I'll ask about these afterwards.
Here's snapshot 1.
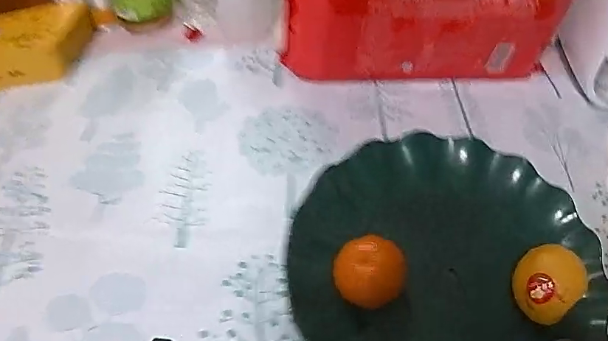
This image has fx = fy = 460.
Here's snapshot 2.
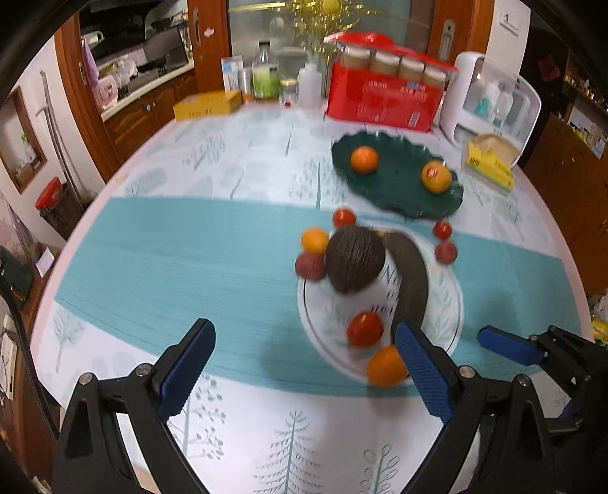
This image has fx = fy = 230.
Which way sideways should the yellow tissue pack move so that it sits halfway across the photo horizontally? Left
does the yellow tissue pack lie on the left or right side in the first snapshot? Left
